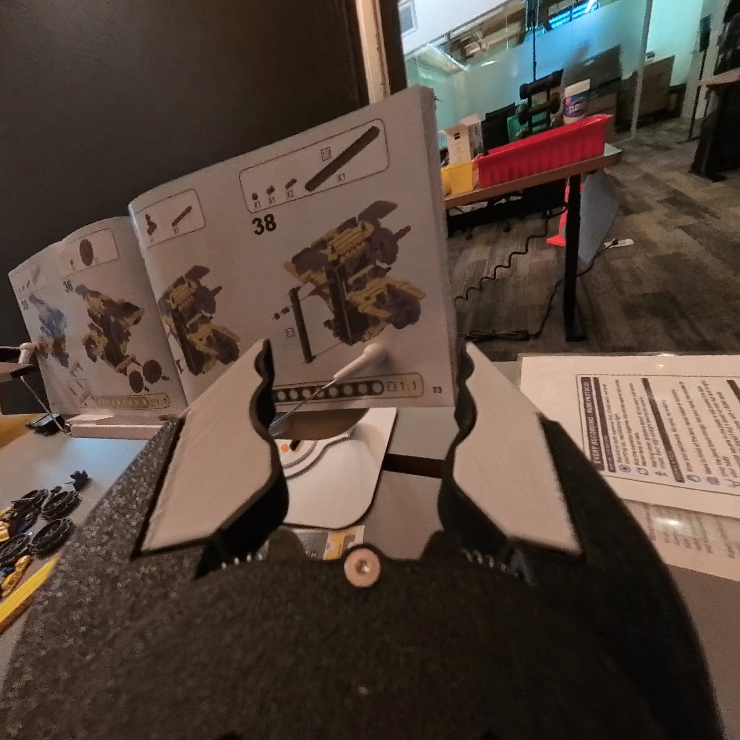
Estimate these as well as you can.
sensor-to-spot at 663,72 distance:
4606 mm
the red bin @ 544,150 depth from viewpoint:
1082 mm
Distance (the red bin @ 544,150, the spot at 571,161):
99 mm
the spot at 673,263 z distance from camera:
1809 mm
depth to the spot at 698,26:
4238 mm
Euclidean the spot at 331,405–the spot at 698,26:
7693 mm
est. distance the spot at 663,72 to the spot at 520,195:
6269 mm
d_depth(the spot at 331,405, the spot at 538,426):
77 mm
